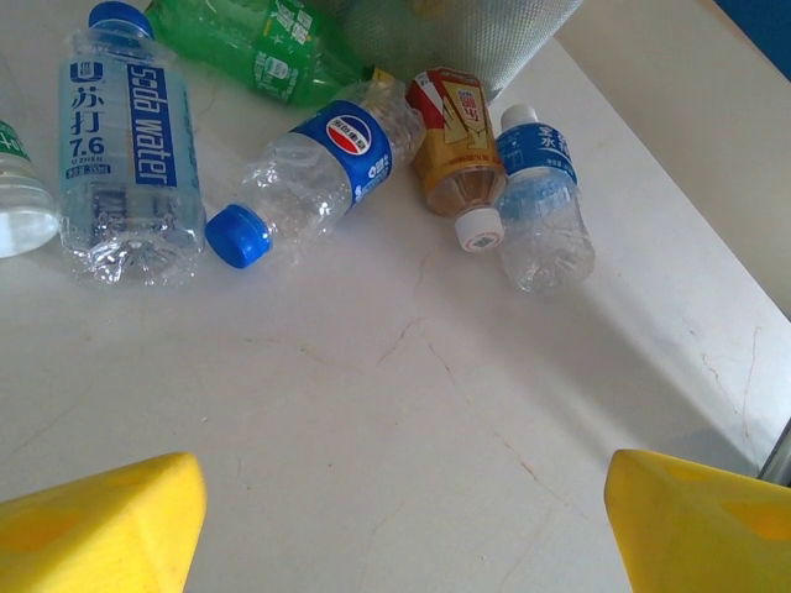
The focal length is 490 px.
Q: A guess about which side of the blue-labelled bottle seen at [324, 173] the tea bottle seen at [460, 148] is on turned out correct. Which side was guessed, right or left?
a. left
b. right
A: b
Q: Would the small blue bottle seen at [541, 210] survive a crop that discards everything to the left of the gripper?
a. yes
b. no
A: a
Q: If a robot that mixes up left and right were told to grab the one on the left in this view, which of the blue-labelled bottle seen at [324, 173] or the small blue bottle seen at [541, 210] would it grab?
a. the small blue bottle
b. the blue-labelled bottle
A: a
